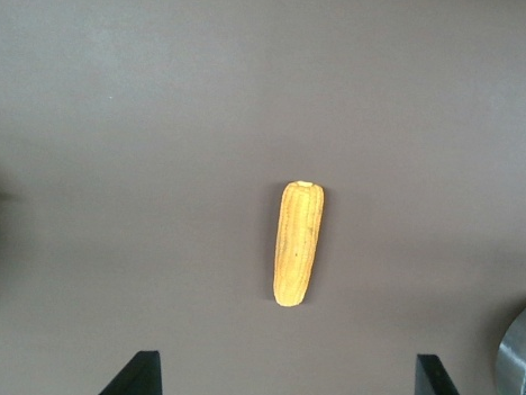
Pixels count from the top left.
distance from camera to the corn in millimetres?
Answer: 511 mm
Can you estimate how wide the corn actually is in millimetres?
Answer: 49 mm
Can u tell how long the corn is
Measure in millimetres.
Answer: 153 mm
